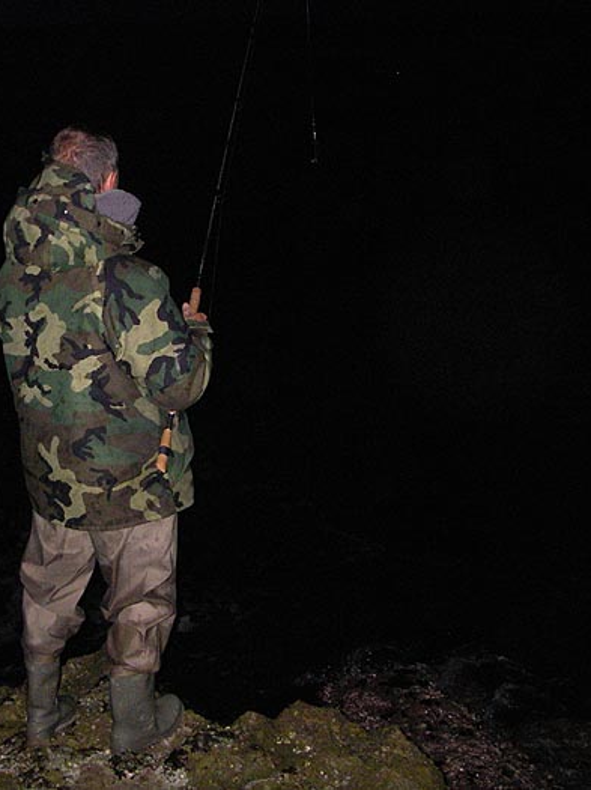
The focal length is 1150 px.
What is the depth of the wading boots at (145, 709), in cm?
343.2
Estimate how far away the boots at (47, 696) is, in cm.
348.7
